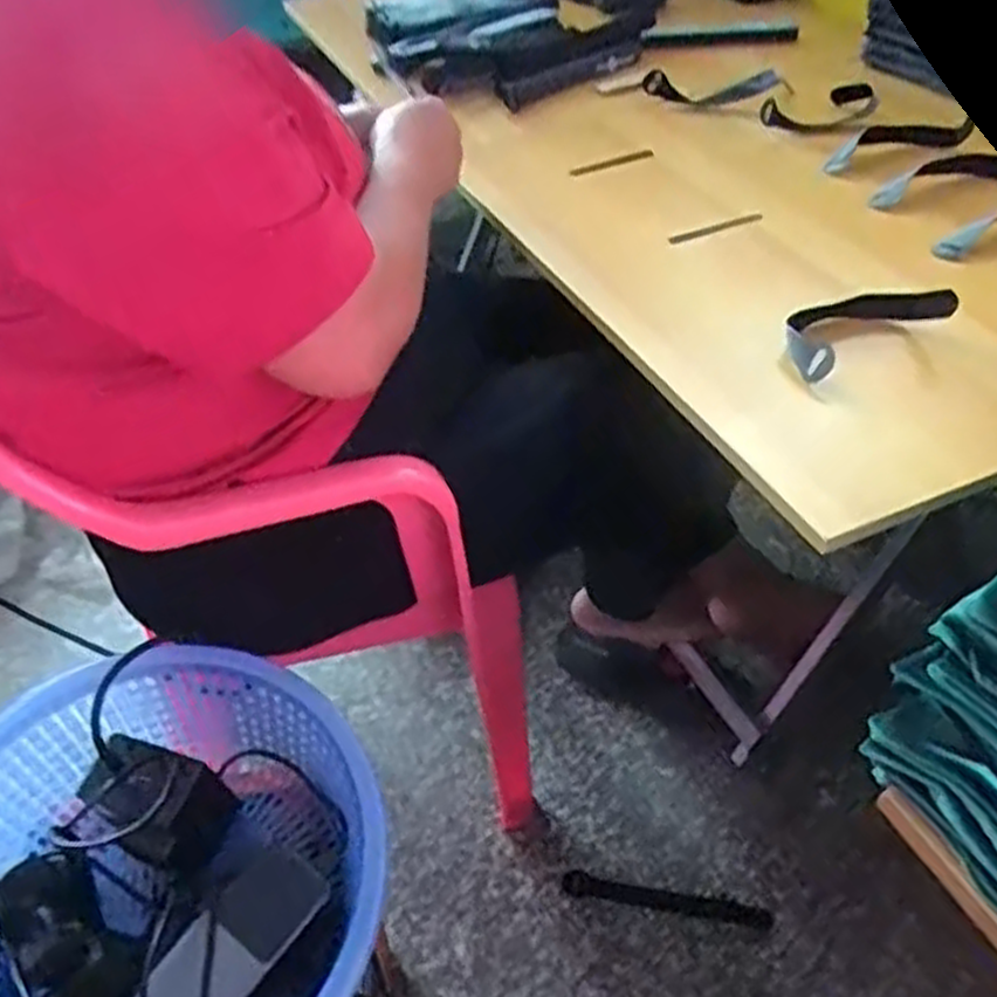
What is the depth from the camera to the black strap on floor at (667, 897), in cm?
90.9
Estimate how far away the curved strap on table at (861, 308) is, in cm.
63.3
